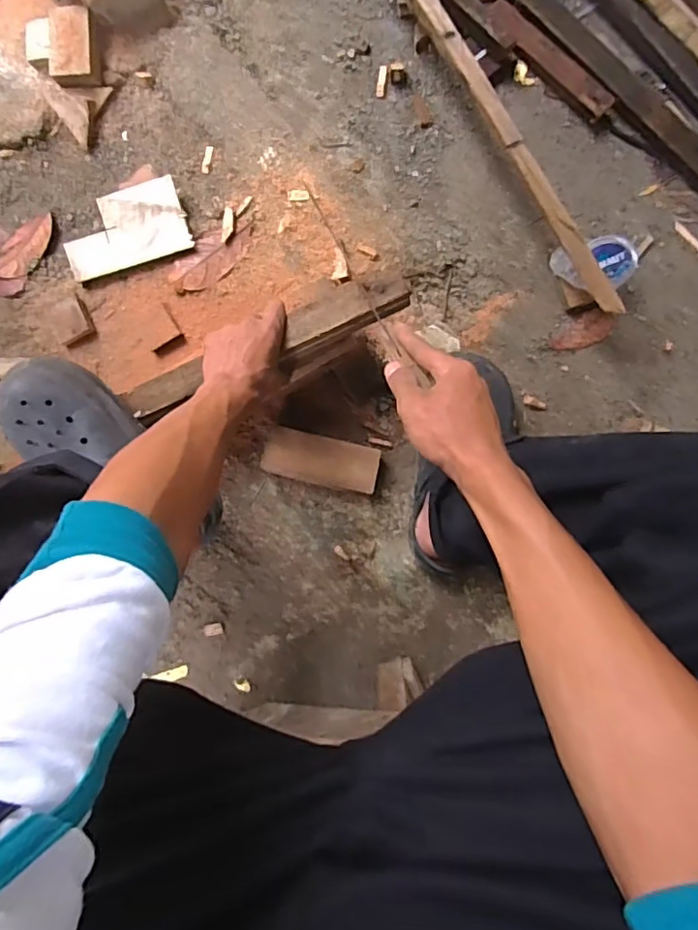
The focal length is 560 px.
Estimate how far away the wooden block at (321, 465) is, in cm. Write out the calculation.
Edge pixels: (263, 449), (378, 475)
True size: about 15.5 cm
Size in pixels = sqrt((378 - 263)^2 + (475 - 449)^2) = 118 px
Distance = focal length * true size / size in pixels = 560 * 15.5 / 118 = 73.6 cm
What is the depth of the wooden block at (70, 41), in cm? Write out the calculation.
Edge pixels: (73, 5), (74, 86)
True size: about 11.6 cm
Size in pixels = sqrt((74 - 73)^2 + (86 - 5)^2) = 81 px
Distance = focal length * true size / size in pixels = 560 * 11.6 / 81 = 80.2 cm
